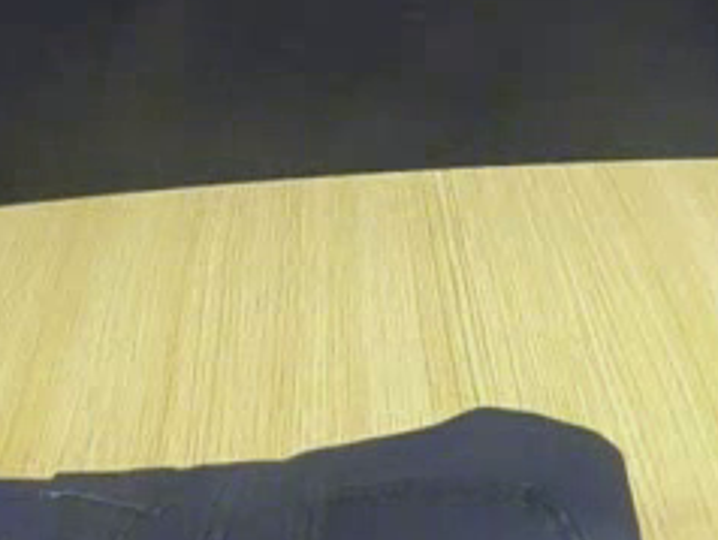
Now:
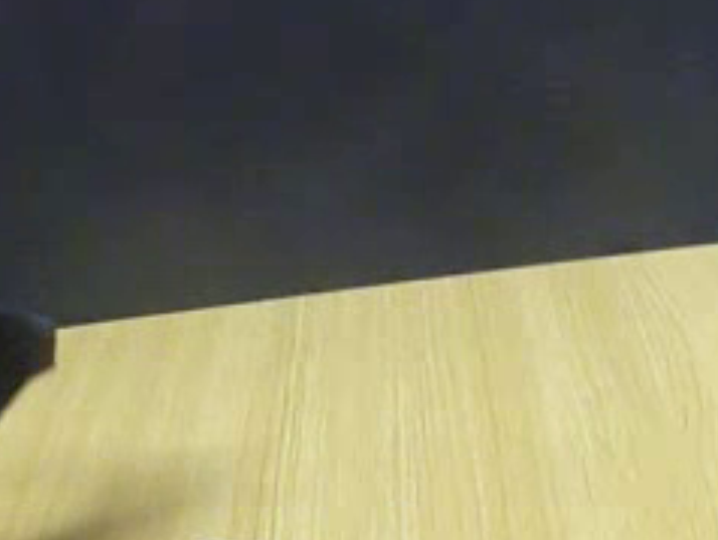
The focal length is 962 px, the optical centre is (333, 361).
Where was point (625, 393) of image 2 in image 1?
out of view
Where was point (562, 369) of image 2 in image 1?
out of view
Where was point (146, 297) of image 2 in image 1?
[269, 165]
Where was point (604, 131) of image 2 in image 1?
out of view
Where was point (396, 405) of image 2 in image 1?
[568, 284]
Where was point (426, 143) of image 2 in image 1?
[598, 33]
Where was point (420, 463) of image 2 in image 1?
[608, 339]
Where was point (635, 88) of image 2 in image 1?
out of view
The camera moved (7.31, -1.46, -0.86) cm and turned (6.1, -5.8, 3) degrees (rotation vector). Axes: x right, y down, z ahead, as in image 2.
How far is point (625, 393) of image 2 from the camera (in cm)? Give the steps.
Match in image 1: out of view, so can't triangulate
Depth by eye ≈ 24.3 cm
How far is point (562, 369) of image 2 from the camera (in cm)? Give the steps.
Match in image 1: out of view, so can't triangulate
Depth by eye ≈ 25.7 cm
